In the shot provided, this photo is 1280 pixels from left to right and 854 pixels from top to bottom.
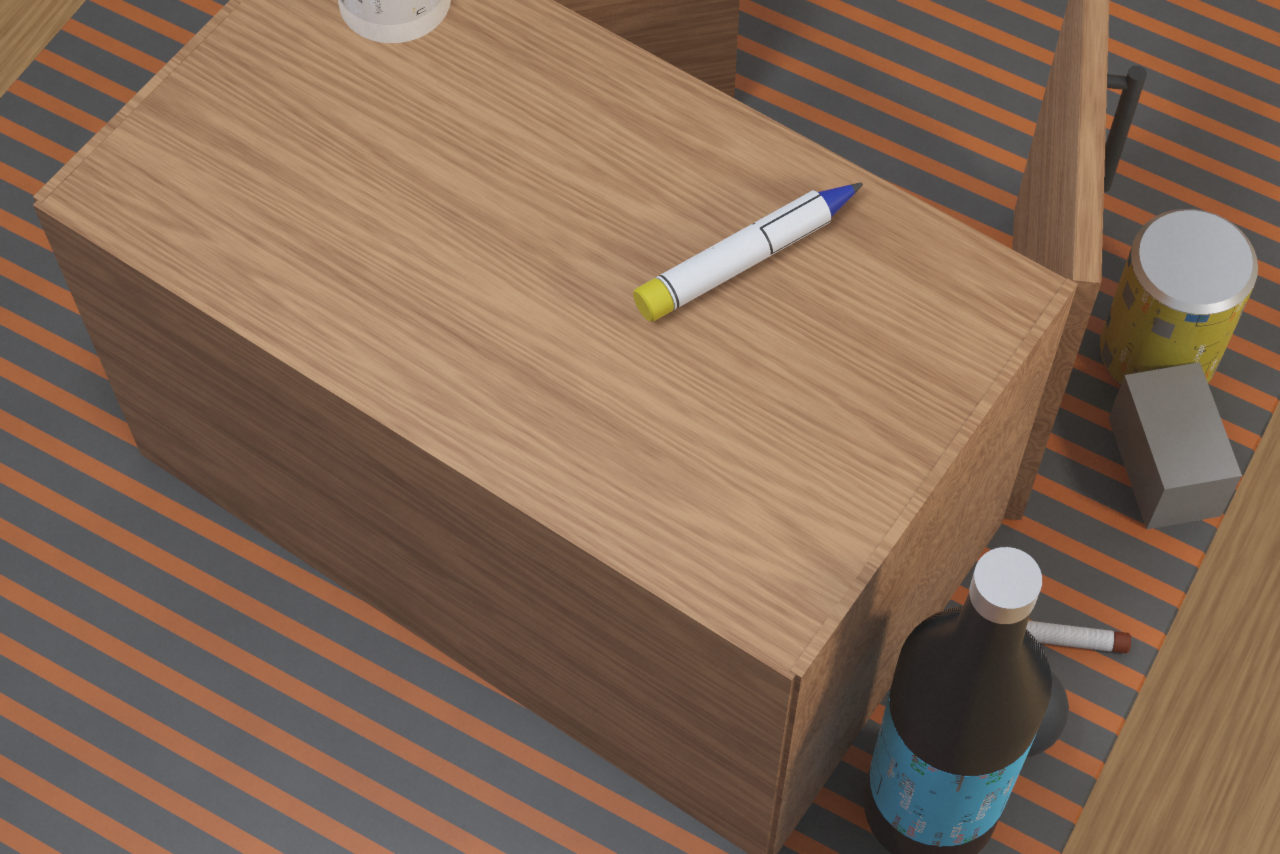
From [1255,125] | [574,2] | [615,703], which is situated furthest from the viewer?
[1255,125]

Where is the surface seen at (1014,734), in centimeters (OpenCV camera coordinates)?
(18.0, 14.8, 104.2)

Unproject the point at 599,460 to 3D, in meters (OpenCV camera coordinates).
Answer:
(-0.019, 0.016, 1.029)

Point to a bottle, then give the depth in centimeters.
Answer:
(960,715), 103.2 centimeters

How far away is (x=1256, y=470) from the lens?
7.048ft

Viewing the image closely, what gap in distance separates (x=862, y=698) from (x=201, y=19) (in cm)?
68.3

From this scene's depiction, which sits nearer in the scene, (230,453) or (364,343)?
(364,343)

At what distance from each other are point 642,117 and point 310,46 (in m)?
0.182

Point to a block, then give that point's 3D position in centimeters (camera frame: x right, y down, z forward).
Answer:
(1174,445), at (31.4, 1.1, 127.6)

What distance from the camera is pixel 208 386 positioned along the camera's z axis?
45.44 inches

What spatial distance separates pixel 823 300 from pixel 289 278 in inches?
10.45

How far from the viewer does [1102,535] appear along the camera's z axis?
1.306m

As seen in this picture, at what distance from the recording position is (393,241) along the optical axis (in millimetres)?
1090

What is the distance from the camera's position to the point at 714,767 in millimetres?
1132

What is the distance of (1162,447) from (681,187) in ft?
1.177

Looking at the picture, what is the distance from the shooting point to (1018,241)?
4.489 feet

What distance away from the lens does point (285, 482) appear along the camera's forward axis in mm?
1202

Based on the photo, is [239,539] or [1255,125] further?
[1255,125]

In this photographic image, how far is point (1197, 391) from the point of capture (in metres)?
1.293
